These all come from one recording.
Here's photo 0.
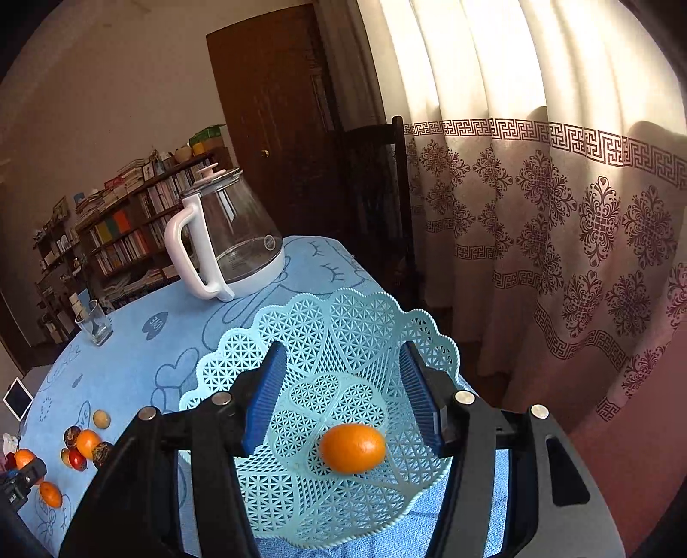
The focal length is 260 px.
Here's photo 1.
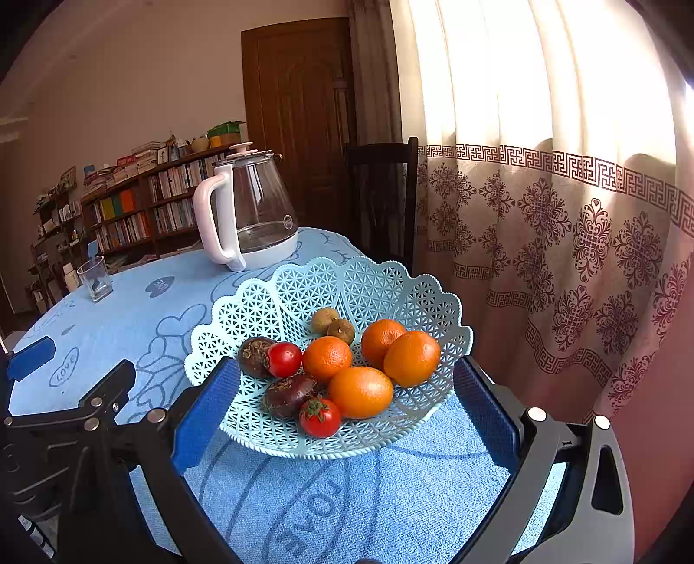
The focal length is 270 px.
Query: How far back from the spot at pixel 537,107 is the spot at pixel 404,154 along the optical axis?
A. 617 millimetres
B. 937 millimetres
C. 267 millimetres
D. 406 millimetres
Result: A
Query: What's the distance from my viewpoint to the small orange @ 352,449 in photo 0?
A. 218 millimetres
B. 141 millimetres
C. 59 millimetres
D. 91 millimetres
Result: B
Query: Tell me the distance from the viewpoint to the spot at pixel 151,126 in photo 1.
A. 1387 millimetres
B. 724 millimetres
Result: A
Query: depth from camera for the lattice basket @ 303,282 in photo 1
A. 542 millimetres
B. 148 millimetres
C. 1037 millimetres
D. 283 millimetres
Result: D
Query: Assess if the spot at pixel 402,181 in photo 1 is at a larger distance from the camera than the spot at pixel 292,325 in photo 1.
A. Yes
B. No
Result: A
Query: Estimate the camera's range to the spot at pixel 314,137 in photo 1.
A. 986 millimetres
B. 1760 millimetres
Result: B
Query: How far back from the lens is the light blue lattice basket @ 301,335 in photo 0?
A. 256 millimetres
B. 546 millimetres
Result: A
